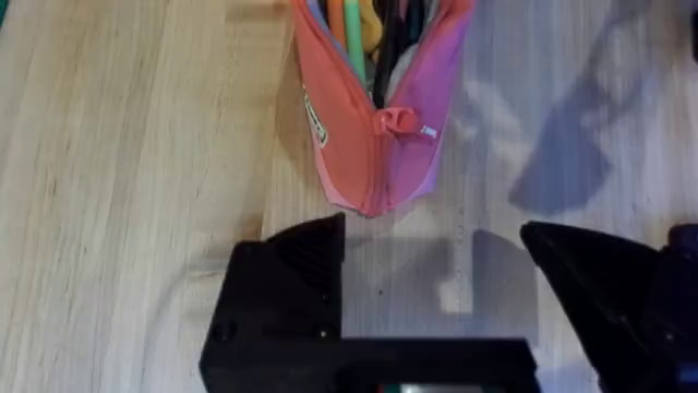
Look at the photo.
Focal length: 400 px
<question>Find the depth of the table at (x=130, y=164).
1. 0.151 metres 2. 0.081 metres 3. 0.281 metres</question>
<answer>3</answer>
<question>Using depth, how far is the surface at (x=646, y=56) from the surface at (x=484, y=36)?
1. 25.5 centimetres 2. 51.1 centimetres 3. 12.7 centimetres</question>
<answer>3</answer>
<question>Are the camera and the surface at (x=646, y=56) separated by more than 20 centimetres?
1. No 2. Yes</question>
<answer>2</answer>
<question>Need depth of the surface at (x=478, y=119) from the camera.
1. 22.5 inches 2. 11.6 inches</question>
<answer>2</answer>
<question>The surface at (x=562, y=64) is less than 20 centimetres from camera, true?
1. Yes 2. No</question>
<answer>2</answer>
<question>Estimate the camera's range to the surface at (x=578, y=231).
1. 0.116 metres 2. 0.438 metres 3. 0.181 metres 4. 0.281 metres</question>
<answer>3</answer>
